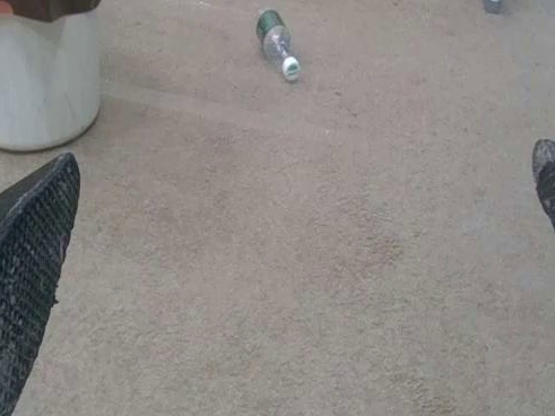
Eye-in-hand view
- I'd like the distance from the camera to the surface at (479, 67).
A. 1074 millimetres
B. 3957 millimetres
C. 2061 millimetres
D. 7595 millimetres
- A.
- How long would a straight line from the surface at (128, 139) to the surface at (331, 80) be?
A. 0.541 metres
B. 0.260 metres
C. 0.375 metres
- C.
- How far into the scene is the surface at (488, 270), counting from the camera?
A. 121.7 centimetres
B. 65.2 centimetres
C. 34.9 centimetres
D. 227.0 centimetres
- B.
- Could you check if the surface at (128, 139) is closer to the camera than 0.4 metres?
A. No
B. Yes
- A.
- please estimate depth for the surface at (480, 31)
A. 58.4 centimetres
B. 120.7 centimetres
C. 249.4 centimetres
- B.
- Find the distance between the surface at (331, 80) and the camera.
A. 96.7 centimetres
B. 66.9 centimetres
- A.
